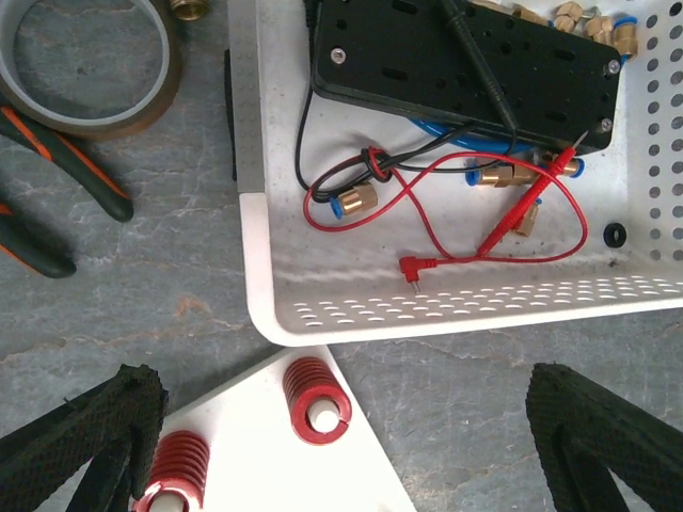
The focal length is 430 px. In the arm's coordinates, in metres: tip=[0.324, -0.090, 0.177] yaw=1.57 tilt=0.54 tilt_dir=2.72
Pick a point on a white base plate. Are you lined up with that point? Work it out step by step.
White base plate: pixel (264, 469)
Spot straight below the gripper: (292, 335)
Gap right in the image ≈ -0.018 m
Gap up in the image ≈ -0.076 m
Image right, in the arm's axes = (cos(yaw), sin(yaw)) = (cos(1.57), sin(1.57)) = (0.001, 1.000)
Image up, in the arm's axes = (-sin(yaw), cos(yaw)) = (-1.000, 0.001)
Move = gap right × image right + gap up × image up = -0.018 × (0.001, 1.000) + (-0.076) × (-1.000, 0.001) = (0.076, -0.018) m
New position = tip + move = (0.324, -0.090) + (0.076, -0.018) = (0.400, -0.108) m
Distance to move = √(0.076² + (-0.018)²) = 0.078 m
Lined up (within 0.02 m)? 0.078 ≥ 0.02, so no
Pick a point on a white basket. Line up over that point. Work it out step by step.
White basket: pixel (318, 287)
Spot straight below the gripper: (292, 335)
Gap right in the image ≈ 0.015 m
Gap up in the image ≈ 0.030 m
Image right, in the arm's axes = (cos(yaw), sin(yaw)) = (cos(1.57), sin(1.57)) = (0.001, 1.000)
Image up, in the arm's axes = (-sin(yaw), cos(yaw)) = (-1.000, 0.001)
Move = gap right × image right + gap up × image up = 0.015 × (0.001, 1.000) + 0.030 × (-1.000, 0.001) = (-0.030, 0.015) m
New position = tip + move = (0.324, -0.090) + (-0.030, 0.015) = (0.294, -0.075) m
Distance to move = √((-0.030)² + 0.015²) = 0.034 m
Already lined up (within 0.02 m)? 0.034 ≥ 0.02, so no
